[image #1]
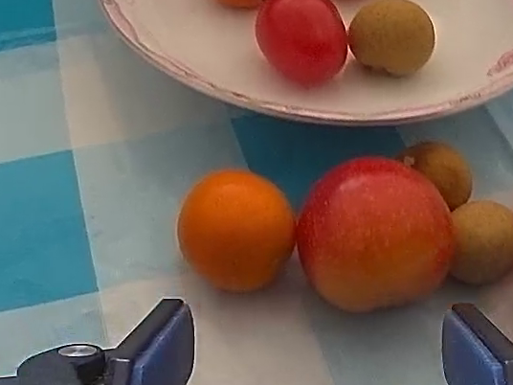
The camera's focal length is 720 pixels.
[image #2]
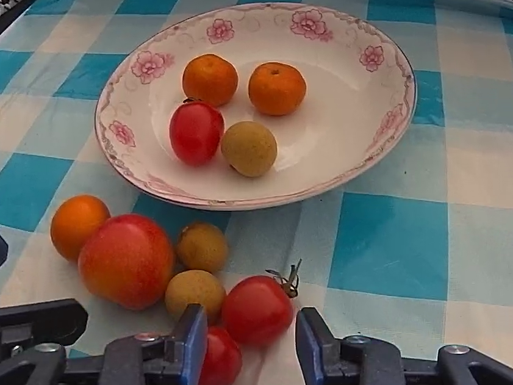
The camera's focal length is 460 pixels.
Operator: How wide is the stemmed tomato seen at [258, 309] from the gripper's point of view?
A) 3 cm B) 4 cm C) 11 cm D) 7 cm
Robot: A
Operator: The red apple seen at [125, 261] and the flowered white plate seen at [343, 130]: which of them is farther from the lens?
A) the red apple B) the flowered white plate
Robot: B
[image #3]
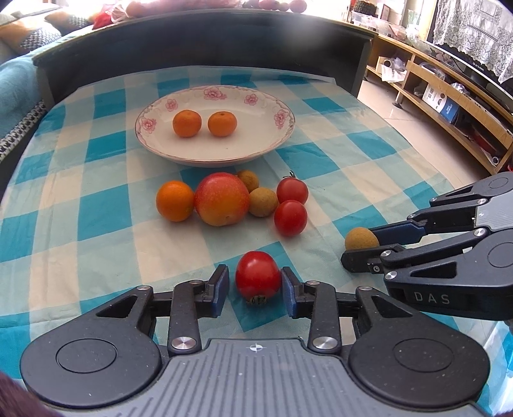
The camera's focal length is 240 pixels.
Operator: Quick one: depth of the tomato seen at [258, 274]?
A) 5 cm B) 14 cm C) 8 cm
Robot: B
